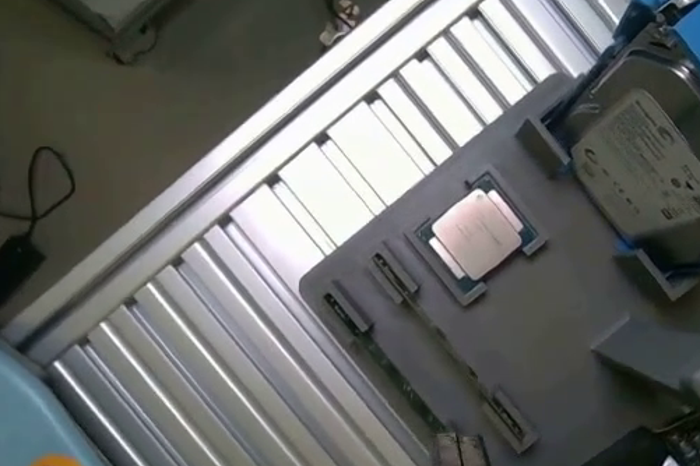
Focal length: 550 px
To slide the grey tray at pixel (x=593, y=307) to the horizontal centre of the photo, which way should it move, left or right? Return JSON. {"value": "left"}
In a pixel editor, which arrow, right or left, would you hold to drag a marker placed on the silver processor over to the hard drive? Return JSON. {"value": "right"}
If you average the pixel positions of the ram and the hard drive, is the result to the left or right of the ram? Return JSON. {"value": "right"}
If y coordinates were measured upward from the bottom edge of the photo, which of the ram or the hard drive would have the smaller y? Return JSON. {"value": "the ram"}
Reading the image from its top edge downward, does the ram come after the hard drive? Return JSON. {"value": "yes"}
